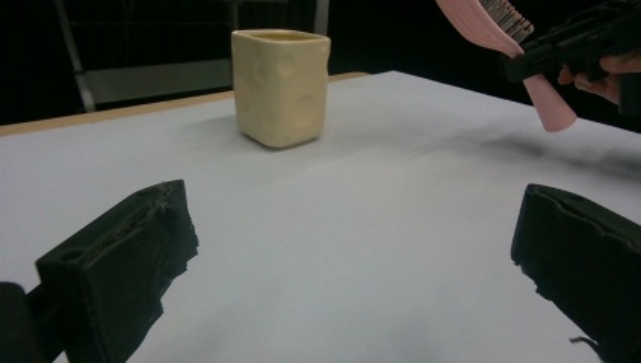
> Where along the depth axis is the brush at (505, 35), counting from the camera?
around 12.3 inches
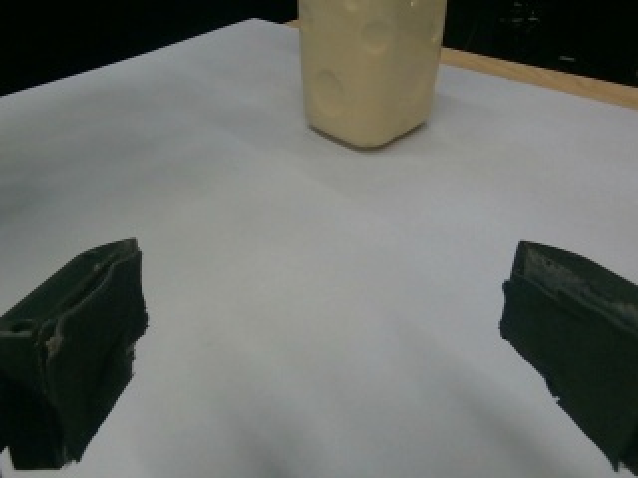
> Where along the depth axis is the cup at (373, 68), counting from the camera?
around 11.2 inches
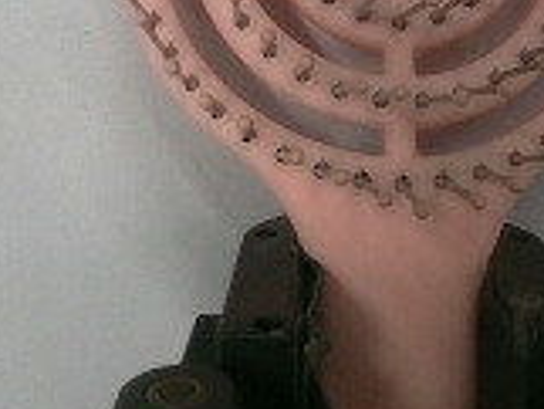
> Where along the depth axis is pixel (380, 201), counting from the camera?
around 3.0 inches
